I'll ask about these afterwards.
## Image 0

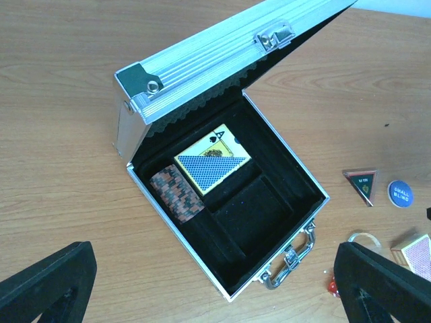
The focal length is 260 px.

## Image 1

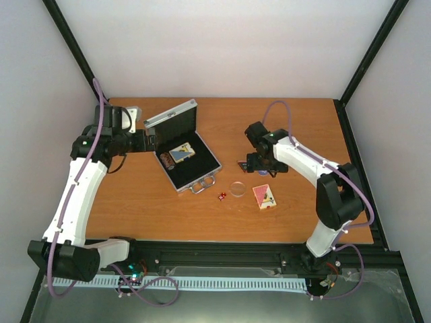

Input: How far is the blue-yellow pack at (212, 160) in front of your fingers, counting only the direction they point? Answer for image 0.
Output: 26.0 cm.
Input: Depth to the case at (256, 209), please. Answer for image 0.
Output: Looks like 36.8 cm.
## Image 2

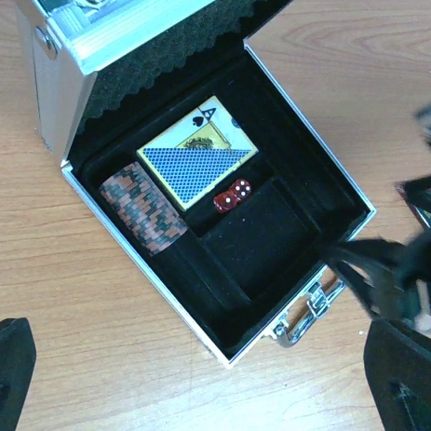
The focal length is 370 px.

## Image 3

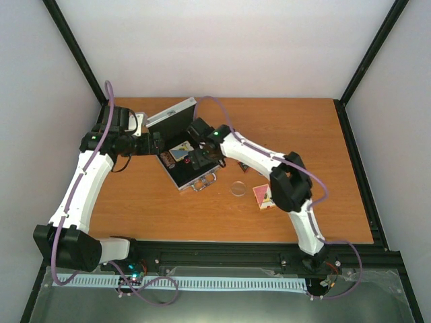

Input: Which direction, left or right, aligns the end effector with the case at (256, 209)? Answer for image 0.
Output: From what I can see, right.
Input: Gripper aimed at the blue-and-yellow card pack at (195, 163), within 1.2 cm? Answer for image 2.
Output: no
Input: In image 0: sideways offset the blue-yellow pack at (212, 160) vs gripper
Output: 0.3 cm left, roughly.
